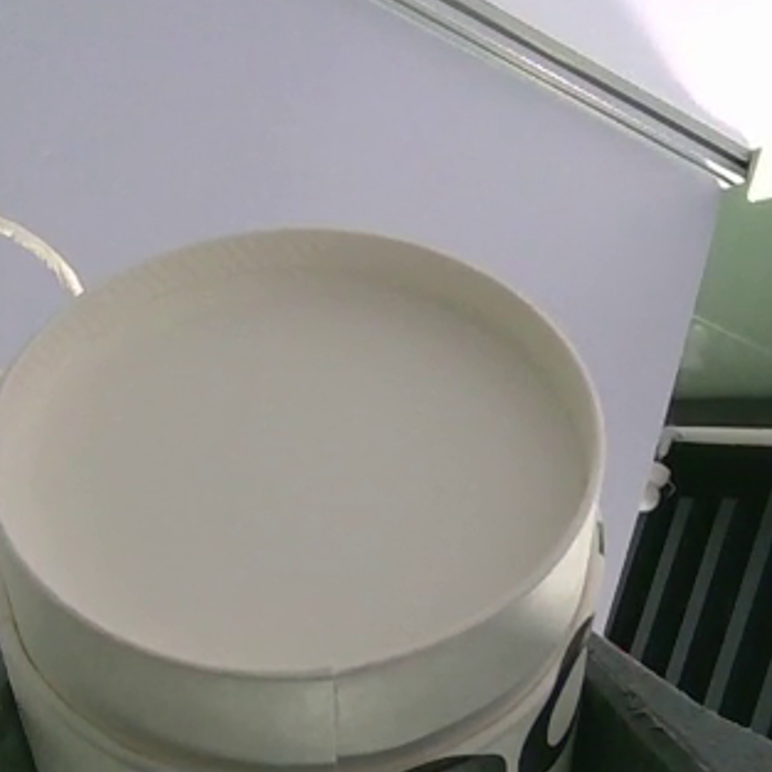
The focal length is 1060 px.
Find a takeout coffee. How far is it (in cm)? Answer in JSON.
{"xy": [292, 625], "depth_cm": 8.9}
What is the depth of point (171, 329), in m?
0.11
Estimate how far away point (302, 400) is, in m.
0.10
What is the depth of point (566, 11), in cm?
87.5
